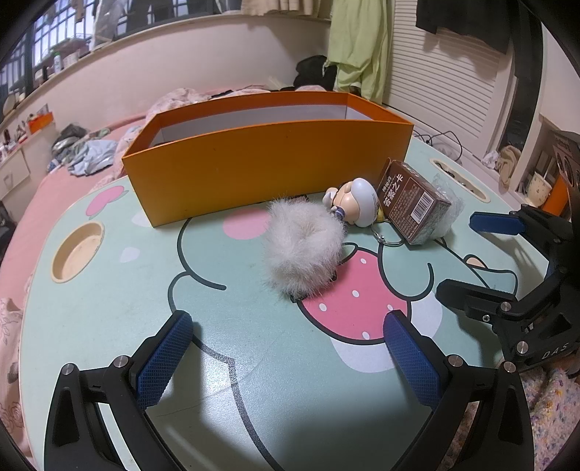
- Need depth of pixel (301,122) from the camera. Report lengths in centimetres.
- 13.6 centimetres
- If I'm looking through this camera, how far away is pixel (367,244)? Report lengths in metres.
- 0.150 metres
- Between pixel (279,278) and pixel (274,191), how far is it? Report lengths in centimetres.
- 8.4 centimetres
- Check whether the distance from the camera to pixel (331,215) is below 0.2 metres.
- yes
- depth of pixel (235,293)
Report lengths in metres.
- 0.121 metres
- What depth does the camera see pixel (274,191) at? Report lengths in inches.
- 6.9 inches
